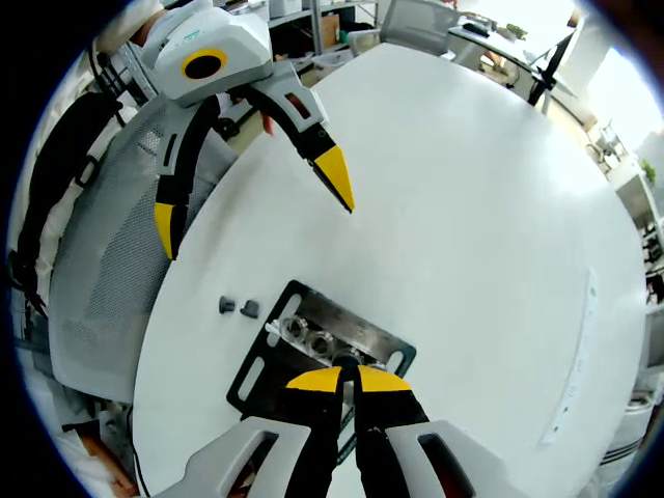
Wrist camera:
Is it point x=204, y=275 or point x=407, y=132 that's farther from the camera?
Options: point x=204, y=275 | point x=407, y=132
point x=407, y=132
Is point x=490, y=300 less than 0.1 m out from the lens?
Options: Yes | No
No
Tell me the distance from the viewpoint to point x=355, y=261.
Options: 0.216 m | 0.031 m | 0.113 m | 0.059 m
0.216 m
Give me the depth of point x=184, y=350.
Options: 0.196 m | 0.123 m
0.196 m
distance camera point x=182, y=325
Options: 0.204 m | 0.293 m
0.204 m
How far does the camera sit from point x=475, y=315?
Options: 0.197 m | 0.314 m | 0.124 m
0.197 m
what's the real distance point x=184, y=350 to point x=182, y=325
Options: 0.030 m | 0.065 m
0.030 m
